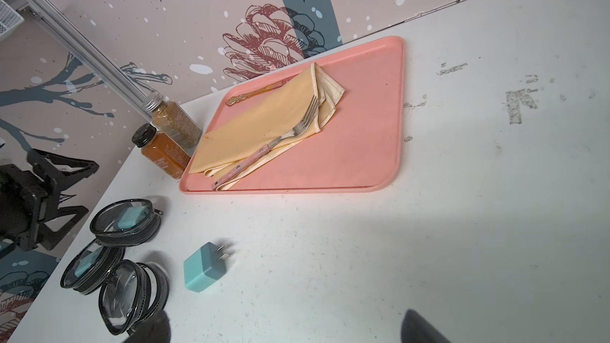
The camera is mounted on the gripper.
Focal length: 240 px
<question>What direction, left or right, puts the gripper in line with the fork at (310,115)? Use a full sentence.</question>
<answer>The side of the gripper that the fork at (310,115) is on is the right.</answer>
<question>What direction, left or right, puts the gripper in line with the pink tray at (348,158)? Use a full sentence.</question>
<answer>The side of the gripper that the pink tray at (348,158) is on is the right.</answer>
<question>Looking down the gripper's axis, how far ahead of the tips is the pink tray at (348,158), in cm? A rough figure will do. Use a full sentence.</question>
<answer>The approach-axis offset between the TCP and the pink tray at (348,158) is 23 cm.</answer>
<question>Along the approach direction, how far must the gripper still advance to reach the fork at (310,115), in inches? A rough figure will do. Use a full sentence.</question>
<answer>In the pointing direction, the distance still to close between the jaws and the fork at (310,115) is 12 in.</answer>
